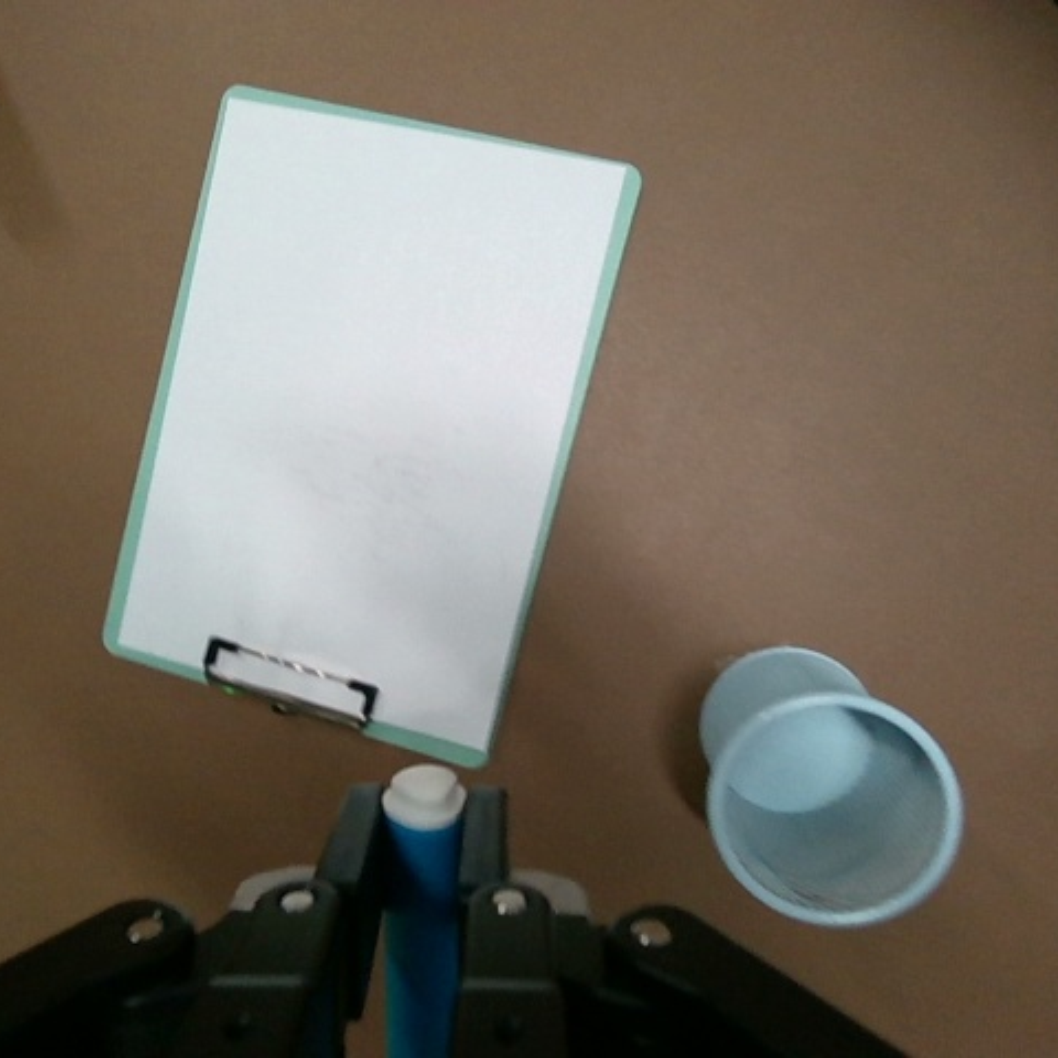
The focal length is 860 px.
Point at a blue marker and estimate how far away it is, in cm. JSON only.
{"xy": [424, 799], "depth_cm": 14.1}
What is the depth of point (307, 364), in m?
0.442
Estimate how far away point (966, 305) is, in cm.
38.9
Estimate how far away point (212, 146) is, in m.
0.446
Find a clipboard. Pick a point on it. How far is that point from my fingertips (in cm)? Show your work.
Where the fingertips would meet: pixel (429, 843), depth ≈ 16.4 cm
Clipboard: pixel (400, 281), depth ≈ 43.2 cm
Ahead = object depth - fingertip depth = 43.2 - 16.4 = 26.8 cm
Right of the fingertips ≈ -3.3 cm
Down from the fingertips ≈ -18.7 cm
Distance = sqrt(ahead^2 + right^2 + down^2) = sqrt(26.8^2 + (-3.3)^2 + (-18.7)^2) = 32.8 cm
